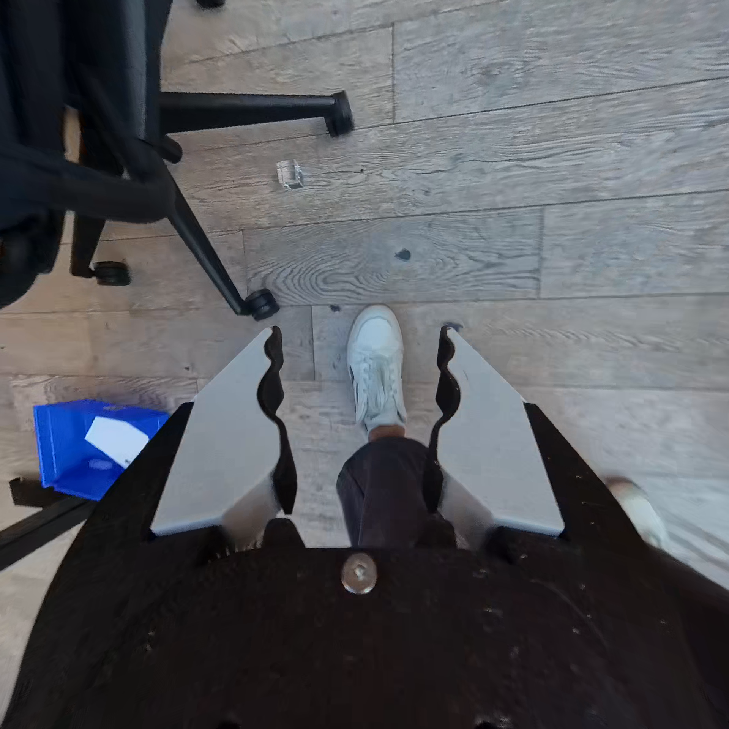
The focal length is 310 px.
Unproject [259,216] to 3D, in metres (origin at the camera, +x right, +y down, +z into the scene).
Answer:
(-0.225, -0.317, 0.658)

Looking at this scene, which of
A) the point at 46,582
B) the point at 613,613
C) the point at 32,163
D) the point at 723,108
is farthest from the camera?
the point at 46,582

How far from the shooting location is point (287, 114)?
513 mm

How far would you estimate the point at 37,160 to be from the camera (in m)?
0.217

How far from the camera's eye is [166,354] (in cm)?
75.0

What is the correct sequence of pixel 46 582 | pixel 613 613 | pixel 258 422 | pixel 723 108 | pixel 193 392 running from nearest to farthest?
pixel 613 613 → pixel 258 422 → pixel 723 108 → pixel 193 392 → pixel 46 582

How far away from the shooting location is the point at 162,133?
0.481 m

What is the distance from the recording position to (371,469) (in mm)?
299

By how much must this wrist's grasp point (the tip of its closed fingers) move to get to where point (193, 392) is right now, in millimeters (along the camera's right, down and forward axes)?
(-419, 84, 597)

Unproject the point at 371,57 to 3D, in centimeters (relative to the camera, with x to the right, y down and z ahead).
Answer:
(1.4, -57.6, 57.3)

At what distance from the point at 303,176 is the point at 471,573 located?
0.729m

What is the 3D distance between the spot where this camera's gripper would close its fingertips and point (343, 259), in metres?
0.530

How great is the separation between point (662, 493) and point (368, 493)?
2.095ft

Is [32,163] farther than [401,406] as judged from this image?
No

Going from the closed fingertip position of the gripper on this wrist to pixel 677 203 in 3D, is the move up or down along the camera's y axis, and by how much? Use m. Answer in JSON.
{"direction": "up", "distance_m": 0.259}

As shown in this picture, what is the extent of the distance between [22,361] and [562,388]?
1349 millimetres

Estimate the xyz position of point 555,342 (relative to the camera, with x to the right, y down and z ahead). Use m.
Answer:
(0.364, -0.042, 0.583)

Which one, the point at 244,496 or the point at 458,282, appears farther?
the point at 458,282

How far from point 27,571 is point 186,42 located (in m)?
1.523

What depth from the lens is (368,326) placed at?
44.4cm

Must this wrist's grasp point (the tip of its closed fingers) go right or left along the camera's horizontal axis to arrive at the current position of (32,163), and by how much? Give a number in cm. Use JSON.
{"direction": "left", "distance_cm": 23.3}

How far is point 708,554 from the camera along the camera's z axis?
22.90 inches

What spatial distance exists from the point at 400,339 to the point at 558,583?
1.784 feet

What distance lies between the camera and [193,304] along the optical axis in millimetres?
719

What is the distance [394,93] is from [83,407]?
0.973m

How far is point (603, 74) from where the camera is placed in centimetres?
51.3

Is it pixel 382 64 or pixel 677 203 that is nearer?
pixel 677 203
